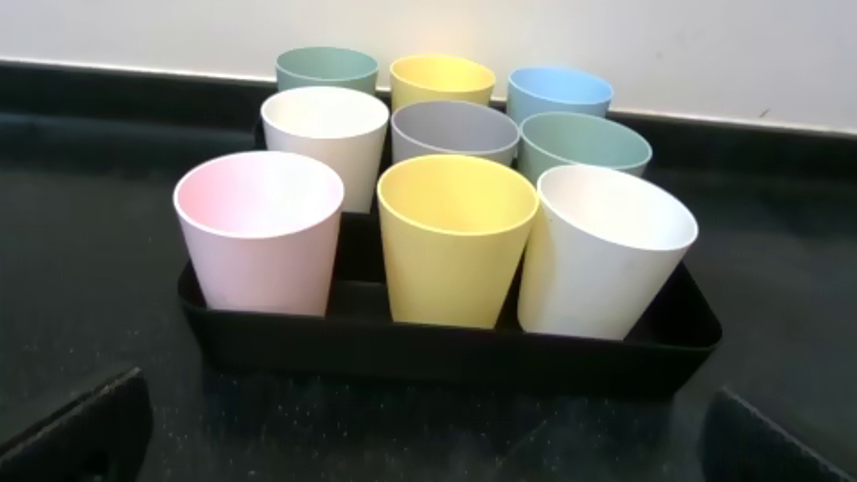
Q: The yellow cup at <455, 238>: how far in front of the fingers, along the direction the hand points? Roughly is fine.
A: 15 centimeters
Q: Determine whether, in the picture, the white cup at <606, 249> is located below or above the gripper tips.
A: Above
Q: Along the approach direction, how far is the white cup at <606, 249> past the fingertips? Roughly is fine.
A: 16 centimeters
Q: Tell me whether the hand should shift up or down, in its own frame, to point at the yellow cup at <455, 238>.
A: Down
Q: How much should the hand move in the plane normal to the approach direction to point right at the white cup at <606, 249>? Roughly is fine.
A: Right 8 centimeters; down 4 centimeters
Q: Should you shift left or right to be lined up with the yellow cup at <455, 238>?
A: Right
